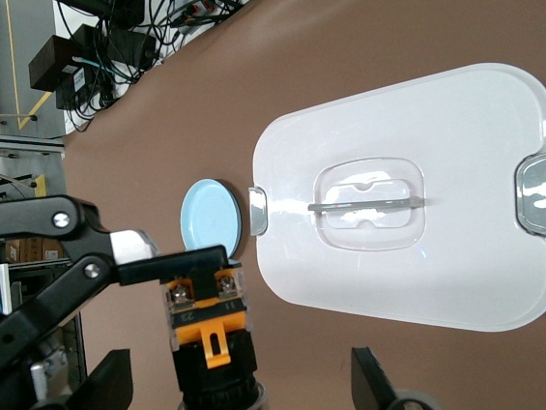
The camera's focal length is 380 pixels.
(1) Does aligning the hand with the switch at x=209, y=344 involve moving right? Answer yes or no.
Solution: no
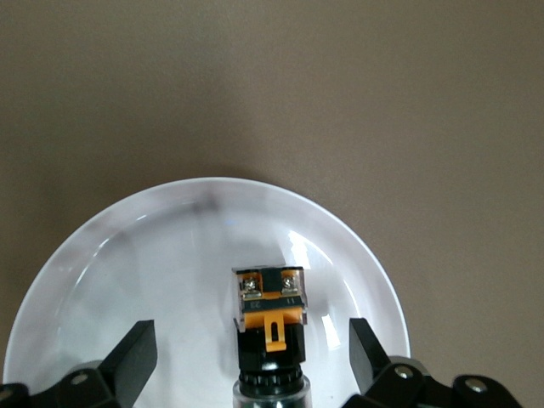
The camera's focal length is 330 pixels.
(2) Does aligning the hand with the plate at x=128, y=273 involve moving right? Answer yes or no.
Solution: no
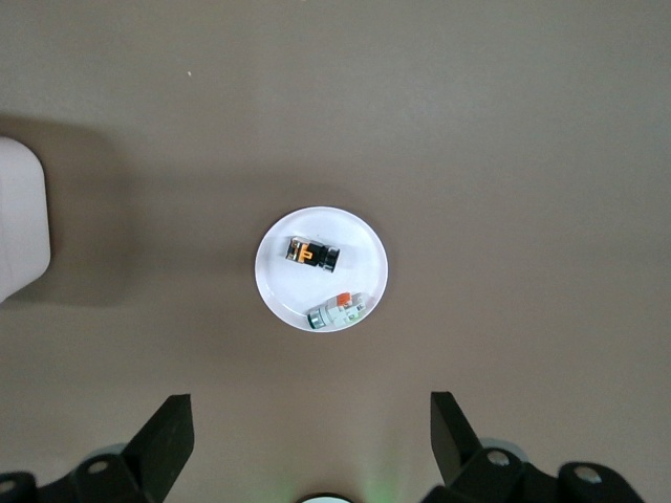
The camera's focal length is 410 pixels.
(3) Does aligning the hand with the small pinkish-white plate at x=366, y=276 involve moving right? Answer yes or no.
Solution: yes
